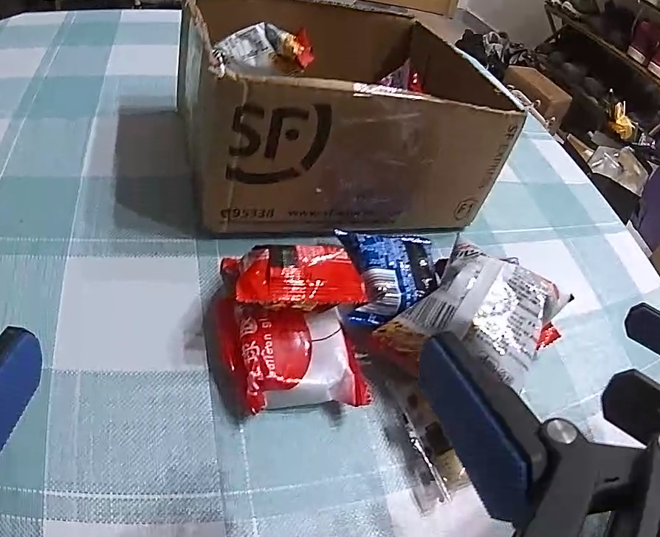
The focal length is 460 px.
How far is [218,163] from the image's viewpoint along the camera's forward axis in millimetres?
229

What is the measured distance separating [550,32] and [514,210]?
6.858ft

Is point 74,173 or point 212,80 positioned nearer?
point 212,80

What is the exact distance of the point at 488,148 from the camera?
27.4 cm

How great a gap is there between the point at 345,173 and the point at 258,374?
0.124 m

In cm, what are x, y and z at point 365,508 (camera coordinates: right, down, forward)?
(2.2, 11.3, 19.4)

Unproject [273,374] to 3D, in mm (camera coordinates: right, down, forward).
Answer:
(-24, 48, 201)

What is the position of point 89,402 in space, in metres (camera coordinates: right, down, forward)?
(-0.109, 0.068, 0.187)

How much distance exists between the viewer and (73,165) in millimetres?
280

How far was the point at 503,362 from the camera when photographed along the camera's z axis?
0.652 ft

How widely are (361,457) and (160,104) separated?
31.8cm

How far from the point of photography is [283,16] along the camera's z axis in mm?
317

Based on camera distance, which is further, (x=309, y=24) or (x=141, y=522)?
(x=309, y=24)

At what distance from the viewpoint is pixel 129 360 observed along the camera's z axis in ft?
0.681

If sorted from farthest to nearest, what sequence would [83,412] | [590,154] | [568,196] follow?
[590,154] → [568,196] → [83,412]

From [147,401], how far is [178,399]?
15 mm

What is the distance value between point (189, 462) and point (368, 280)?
132 mm

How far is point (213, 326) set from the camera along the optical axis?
0.775 ft

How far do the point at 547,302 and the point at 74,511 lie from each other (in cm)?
24.2

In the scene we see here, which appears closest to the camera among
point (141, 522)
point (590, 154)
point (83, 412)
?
point (141, 522)

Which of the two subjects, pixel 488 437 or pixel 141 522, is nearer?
pixel 488 437

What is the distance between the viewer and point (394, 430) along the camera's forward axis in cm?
22.5

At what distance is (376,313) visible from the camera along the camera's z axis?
0.800 feet
